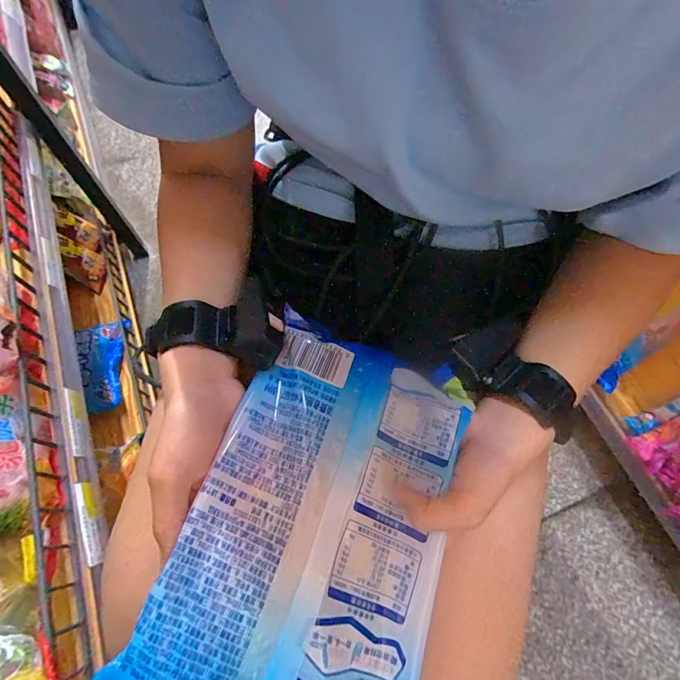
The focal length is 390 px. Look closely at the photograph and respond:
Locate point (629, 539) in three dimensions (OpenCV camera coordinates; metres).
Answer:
(0.527, 0.362, 0.715)

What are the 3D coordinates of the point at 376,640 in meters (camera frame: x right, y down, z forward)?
(0.022, 0.175, 0.229)

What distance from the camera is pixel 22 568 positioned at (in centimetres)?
31.9

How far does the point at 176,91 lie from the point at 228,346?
0.729ft

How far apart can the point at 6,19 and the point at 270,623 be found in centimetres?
105.6

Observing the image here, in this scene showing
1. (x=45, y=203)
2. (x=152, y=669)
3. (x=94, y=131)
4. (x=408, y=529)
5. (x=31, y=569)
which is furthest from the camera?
(x=94, y=131)

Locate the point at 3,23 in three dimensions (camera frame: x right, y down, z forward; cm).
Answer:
(-59.7, -56.3, 69.8)

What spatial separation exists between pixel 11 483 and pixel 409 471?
34.7 cm

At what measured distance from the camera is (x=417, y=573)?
23.9 cm

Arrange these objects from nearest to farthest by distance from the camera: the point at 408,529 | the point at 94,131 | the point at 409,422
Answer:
the point at 408,529 → the point at 409,422 → the point at 94,131

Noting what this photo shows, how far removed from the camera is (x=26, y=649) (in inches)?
11.15

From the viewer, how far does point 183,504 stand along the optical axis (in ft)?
0.741

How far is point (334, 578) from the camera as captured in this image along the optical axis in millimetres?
225

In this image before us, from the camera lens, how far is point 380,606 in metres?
0.236

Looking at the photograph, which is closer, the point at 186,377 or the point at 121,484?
the point at 186,377

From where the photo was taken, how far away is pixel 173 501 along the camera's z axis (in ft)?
0.725

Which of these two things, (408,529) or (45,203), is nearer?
(408,529)

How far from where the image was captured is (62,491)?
38.2cm

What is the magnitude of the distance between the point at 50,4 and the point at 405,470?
5.341 feet

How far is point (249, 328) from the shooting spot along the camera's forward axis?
0.971 ft

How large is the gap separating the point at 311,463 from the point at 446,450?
0.283 feet

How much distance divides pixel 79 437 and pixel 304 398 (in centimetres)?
31.0

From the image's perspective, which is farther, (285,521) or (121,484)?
(121,484)
